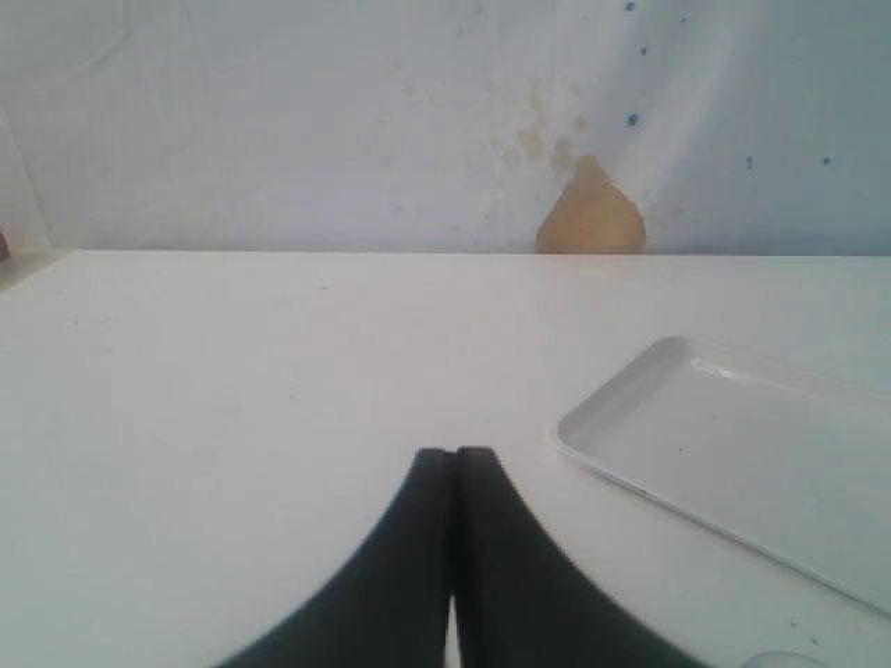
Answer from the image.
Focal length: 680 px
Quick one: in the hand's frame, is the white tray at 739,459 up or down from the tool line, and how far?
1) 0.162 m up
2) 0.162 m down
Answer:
2) 0.162 m down
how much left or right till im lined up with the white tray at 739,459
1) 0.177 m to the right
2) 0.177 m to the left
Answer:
1) 0.177 m to the right
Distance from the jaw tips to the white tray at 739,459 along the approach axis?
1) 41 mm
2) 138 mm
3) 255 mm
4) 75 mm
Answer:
3) 255 mm
